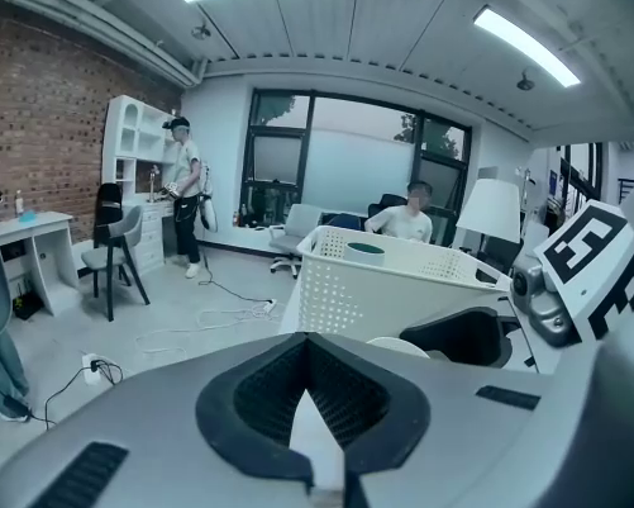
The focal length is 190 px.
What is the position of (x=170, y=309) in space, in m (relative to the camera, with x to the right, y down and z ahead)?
(-1.165, 0.467, 1.276)

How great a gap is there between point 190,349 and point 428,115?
3935mm

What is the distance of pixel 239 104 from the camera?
2128mm

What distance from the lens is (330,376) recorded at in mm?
91

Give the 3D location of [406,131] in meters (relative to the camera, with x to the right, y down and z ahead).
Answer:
(1.384, -1.823, 2.446)

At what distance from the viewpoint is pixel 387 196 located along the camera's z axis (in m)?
1.96

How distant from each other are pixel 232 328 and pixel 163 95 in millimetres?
3154

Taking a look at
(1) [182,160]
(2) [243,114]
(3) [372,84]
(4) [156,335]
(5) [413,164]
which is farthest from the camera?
(5) [413,164]

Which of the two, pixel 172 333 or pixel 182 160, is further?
pixel 182 160

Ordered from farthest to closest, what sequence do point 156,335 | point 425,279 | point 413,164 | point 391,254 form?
point 413,164 → point 156,335 → point 391,254 → point 425,279

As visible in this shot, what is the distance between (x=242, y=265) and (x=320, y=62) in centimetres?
290.8

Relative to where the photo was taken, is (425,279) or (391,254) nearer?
(425,279)

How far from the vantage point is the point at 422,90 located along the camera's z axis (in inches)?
75.49

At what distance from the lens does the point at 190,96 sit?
6.685 feet

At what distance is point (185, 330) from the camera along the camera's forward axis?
114.4 centimetres

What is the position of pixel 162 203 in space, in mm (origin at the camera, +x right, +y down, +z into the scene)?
(-1713, -546, 1715)

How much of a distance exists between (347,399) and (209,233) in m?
3.09

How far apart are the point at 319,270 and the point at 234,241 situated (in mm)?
2774

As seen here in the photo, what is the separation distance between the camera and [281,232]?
2570 millimetres

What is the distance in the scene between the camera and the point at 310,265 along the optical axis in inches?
9.04

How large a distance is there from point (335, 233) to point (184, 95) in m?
3.56

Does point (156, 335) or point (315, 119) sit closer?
point (156, 335)

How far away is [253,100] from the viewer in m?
2.34
